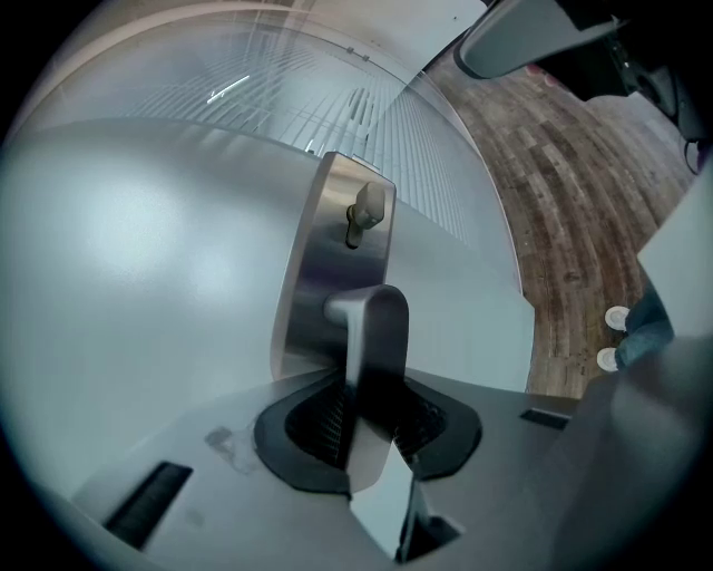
(1) So how far away from us is the spot at pixel column 286, row 364 in this picture in cm? Roughly is fine.
Solution: 11cm
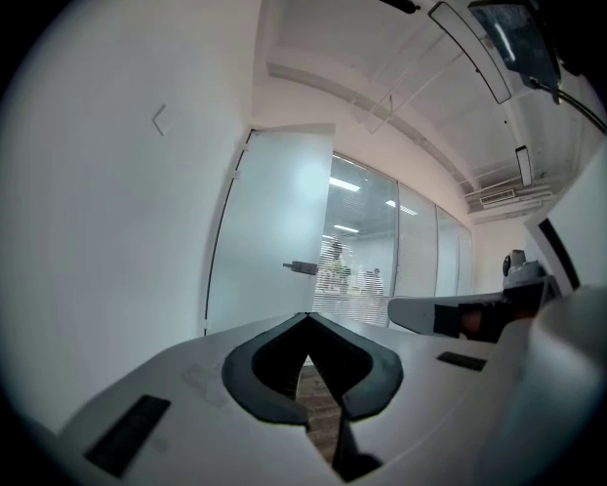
(2) So how far away from us is the door located at column 271, row 225 in this picture in cm? Roughly is fine.
Solution: 108cm
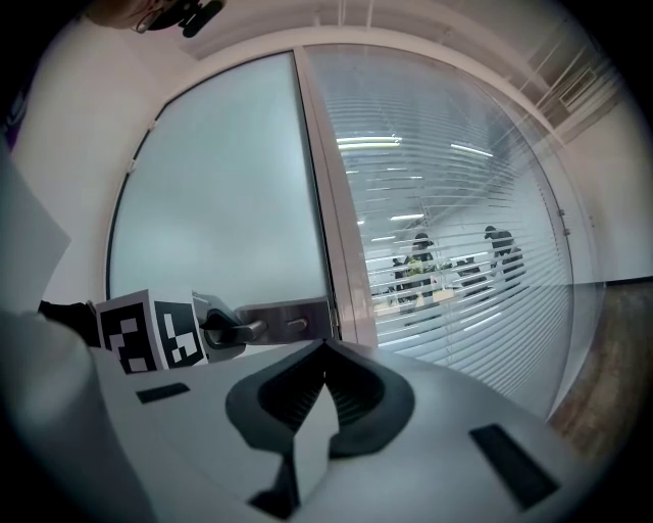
(3) So how far away from us is the slatted blinds located at column 459, row 185 in this picture in cm? Roughly is fine.
Solution: 28cm
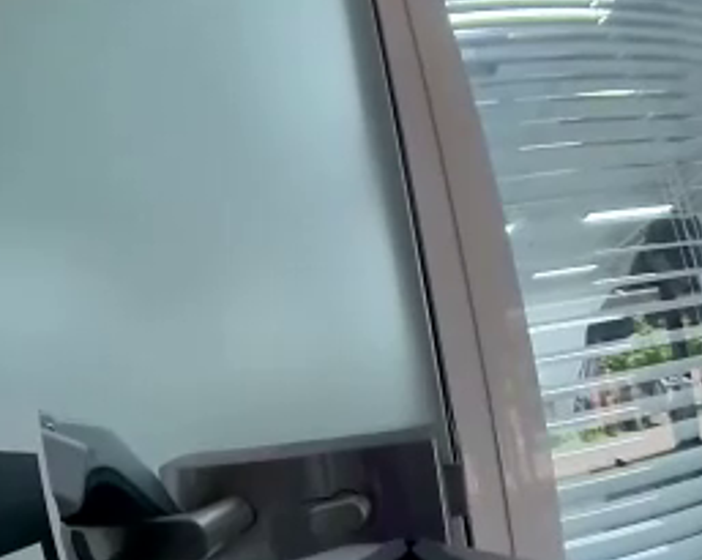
(4) So how far away from us is the white door-frame post located at column 454, row 184 in this picture in cm? Roughly is fine.
Solution: 26cm
